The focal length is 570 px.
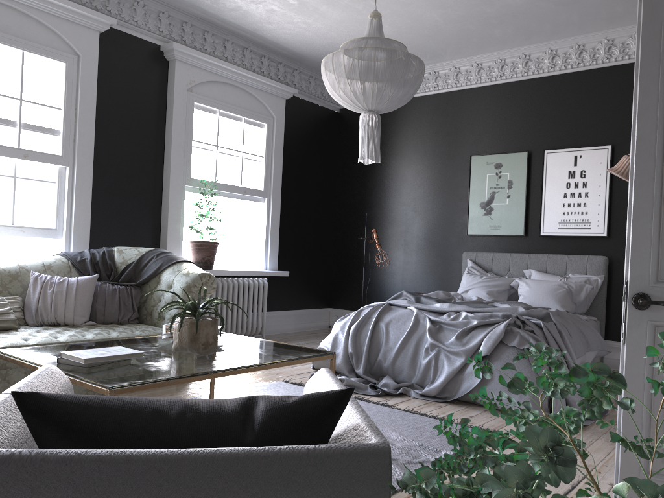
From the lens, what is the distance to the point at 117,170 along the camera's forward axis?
20.5 feet

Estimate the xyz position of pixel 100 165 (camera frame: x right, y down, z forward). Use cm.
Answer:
(-244, -101, 608)

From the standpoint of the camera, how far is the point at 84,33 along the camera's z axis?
5744mm

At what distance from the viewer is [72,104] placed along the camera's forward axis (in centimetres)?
571

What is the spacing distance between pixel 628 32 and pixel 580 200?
76.5 inches

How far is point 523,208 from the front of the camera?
23.8 feet

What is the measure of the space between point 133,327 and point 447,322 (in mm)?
2687

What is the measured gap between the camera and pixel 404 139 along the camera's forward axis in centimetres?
844

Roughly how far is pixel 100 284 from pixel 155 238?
63.7 inches

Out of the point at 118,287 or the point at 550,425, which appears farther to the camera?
the point at 118,287

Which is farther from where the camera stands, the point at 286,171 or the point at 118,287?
the point at 286,171

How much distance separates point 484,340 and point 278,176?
4288mm

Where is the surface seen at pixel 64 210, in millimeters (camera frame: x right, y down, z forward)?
(-2664, -499, 5727)

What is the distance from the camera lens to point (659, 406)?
2.56 m

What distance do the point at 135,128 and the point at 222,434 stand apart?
19.6 ft

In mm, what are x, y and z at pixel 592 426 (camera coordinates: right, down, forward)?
(1872, 1194, 4124)

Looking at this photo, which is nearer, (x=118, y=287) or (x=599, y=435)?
(x=599, y=435)

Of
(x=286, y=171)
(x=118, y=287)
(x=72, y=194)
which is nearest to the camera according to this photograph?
(x=118, y=287)

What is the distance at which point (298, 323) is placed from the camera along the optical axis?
28.2 feet

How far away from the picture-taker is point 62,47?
18.4 ft

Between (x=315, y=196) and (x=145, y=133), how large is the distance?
9.91 feet

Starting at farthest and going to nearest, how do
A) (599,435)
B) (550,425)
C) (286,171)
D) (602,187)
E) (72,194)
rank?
(286,171) → (602,187) → (72,194) → (599,435) → (550,425)

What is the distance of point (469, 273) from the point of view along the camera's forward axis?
7.19m
